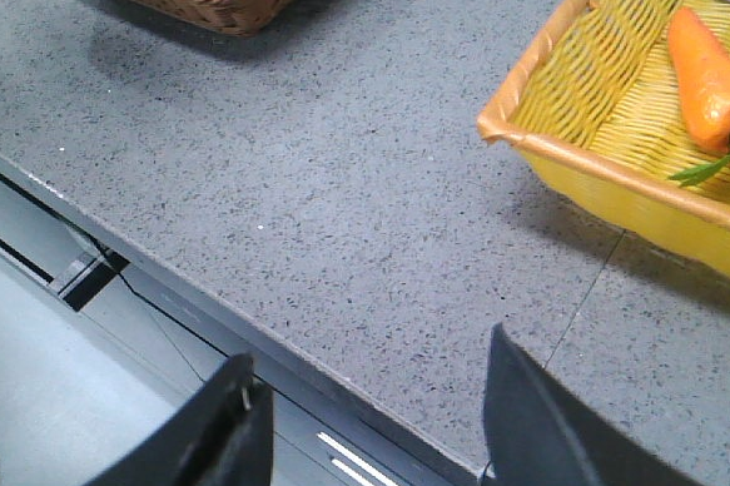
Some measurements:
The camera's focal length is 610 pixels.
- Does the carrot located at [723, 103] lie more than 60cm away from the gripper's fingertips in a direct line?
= no
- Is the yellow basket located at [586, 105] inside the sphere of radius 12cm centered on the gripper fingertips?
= no
